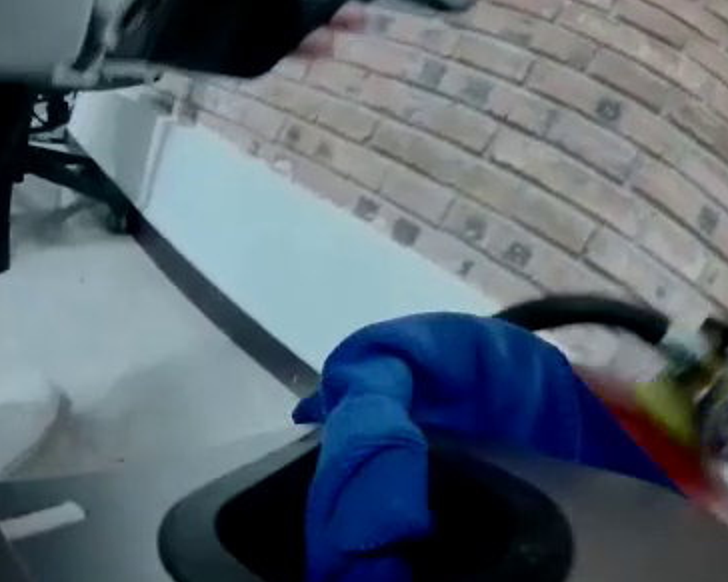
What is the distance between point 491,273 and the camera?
1.321 ft

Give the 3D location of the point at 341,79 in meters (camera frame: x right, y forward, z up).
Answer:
(-0.041, 0.439, 0.353)

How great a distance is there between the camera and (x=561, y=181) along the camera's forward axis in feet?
1.11

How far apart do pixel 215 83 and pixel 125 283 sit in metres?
0.49

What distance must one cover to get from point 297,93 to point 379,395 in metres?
0.56

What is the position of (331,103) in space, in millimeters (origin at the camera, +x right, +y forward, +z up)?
(-58, 455, 316)

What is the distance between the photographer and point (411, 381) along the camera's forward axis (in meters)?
0.10

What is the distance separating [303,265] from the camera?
50.6 cm

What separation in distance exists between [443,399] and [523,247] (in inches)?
13.78

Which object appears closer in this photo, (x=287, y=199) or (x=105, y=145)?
(x=287, y=199)

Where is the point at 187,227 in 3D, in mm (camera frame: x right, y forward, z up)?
(-387, 602, 137)

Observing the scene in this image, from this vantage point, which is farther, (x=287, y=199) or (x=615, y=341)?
(x=287, y=199)

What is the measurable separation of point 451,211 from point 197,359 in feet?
1.68

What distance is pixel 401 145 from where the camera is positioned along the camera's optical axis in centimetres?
42.1

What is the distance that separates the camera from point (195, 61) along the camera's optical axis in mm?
73

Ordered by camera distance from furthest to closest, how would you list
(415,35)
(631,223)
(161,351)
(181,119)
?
(181,119) → (161,351) → (415,35) → (631,223)

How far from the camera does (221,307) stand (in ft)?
1.93

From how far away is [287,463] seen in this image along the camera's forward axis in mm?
73

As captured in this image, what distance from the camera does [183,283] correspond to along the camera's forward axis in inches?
24.80

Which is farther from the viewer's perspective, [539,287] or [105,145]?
[105,145]

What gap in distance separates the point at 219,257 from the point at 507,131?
55.1cm

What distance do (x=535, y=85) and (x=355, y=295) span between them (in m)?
0.41

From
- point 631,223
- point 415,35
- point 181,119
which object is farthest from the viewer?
point 181,119
